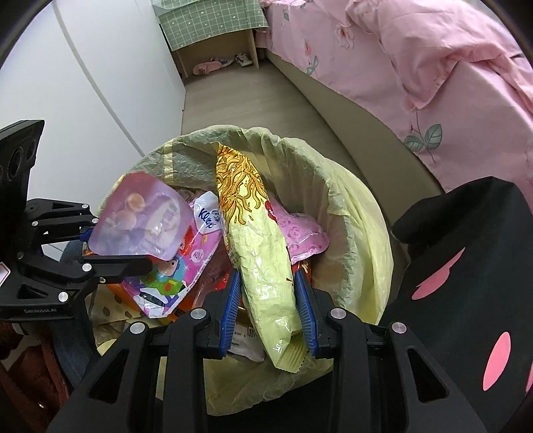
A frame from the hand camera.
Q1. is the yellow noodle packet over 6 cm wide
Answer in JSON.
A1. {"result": false}

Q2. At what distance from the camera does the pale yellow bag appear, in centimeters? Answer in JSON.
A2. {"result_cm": 12.6}

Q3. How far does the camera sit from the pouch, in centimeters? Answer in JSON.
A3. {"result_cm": 13.4}

